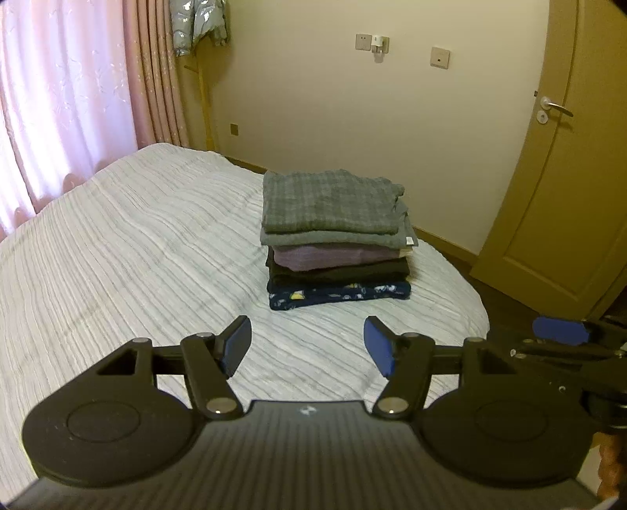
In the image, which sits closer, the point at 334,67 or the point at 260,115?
the point at 334,67

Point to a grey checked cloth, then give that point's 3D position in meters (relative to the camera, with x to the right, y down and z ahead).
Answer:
(329, 202), at (0.042, -0.095, 0.572)

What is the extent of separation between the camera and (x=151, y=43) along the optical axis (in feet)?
4.182

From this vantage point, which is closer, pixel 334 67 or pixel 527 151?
pixel 527 151

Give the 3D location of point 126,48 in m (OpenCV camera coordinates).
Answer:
(-1.103, -1.225, 1.183)

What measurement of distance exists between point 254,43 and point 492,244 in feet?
6.092

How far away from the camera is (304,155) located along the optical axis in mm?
1864

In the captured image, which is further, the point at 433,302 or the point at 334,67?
the point at 334,67

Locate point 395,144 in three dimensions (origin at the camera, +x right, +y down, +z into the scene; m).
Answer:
(0.472, -0.572, 1.454)

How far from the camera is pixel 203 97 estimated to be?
180.5cm

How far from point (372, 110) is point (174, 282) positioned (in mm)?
1314

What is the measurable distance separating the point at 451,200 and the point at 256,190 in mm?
1101

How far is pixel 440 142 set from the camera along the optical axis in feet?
4.250

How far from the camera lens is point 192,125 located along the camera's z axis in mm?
1915

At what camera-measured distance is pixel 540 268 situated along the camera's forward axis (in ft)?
3.794

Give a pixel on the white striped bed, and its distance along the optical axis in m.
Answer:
(129,250), 0.694 m

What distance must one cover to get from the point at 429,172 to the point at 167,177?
1270mm

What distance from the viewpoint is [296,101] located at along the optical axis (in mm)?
1644

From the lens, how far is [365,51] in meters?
1.218
